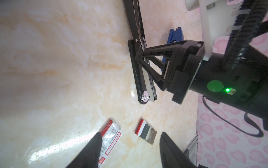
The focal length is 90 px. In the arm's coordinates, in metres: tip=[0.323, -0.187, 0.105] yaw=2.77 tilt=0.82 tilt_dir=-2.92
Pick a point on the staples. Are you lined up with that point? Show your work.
Staples: pixel (148, 130)
Spot straight below the gripper: (92, 112)
Error right in the picture ≈ 0.151 m
Error up in the picture ≈ -0.081 m
Picture right, in the arm's axes = (cos(yaw), sin(yaw)) = (cos(2.77), sin(2.77)) = (-0.932, 0.363)
Picture up, in the arm's axes = (-sin(yaw), cos(yaw)) = (-0.363, -0.932)
Move = error right · picture right + error up · picture up = 0.151 · (-0.932, 0.363) + (-0.081) · (-0.363, -0.932) = (-0.111, 0.130) m
New position = tip + move = (0.323, -0.187) + (-0.111, 0.130) = (0.212, -0.057) m
Length of the move = √((-0.111)² + 0.130²) = 0.171 m
Lined up (within 0.02 m)? 0.171 ≥ 0.02, so no
